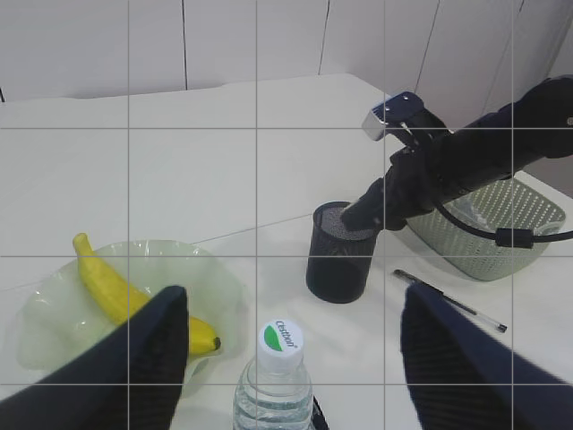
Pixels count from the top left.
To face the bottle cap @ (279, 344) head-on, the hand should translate 0.8 centimetres left and 11.8 centimetres down.
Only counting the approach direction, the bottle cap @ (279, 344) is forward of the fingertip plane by 13.3 centimetres.
